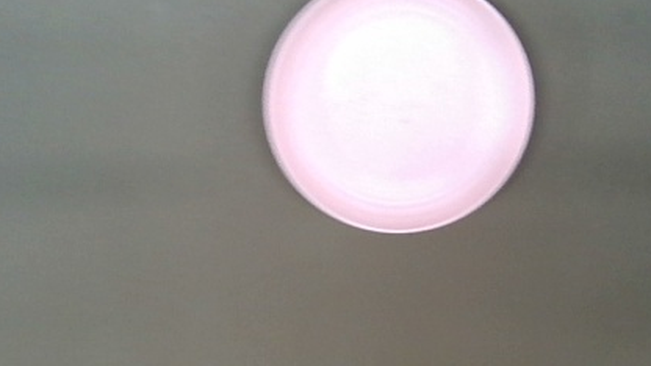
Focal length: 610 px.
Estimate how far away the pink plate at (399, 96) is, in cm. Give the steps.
True span ≈ 20.2 cm
Edges: (263, 101), (532, 101)
Span in the image = 532 - 263 = 269 px
Distance = focal length × true span / span in the image = 610 × 20.2 / 269 = 45.8 cm
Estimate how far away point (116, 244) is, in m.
0.553
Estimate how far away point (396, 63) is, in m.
0.457
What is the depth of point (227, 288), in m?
0.562
